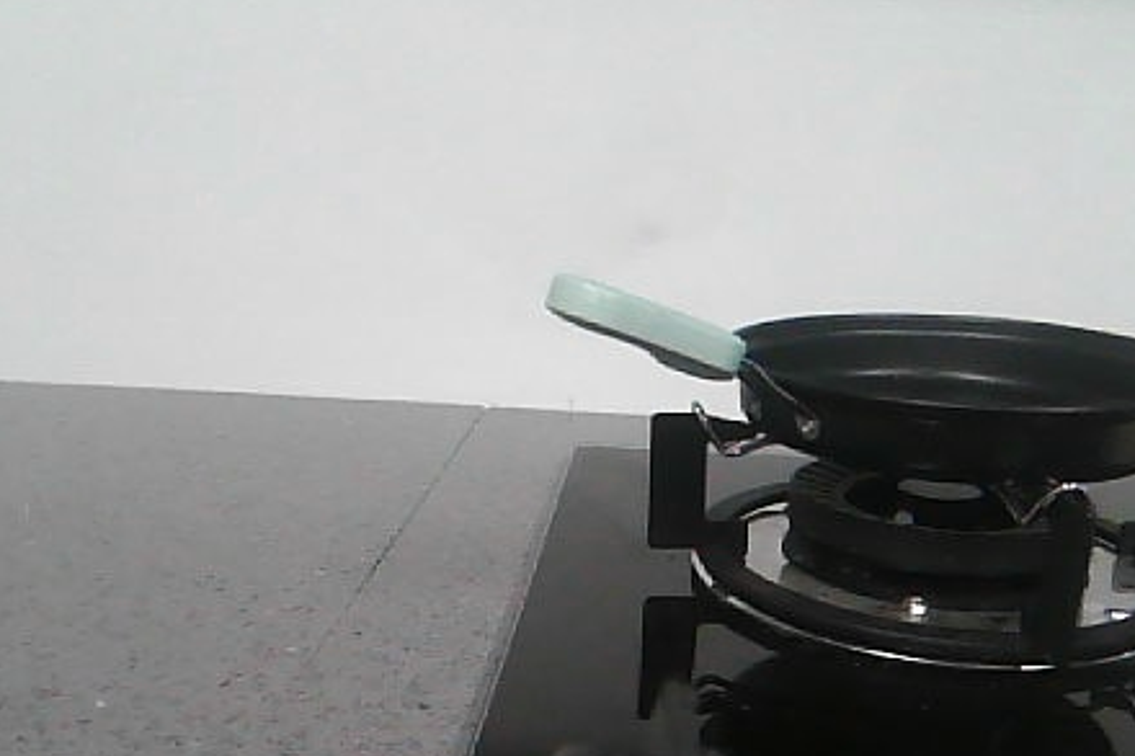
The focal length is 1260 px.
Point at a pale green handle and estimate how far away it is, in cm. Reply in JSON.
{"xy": [643, 321], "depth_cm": 35.8}
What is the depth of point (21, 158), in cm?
68.7
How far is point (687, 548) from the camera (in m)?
0.458
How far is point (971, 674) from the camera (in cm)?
38.9
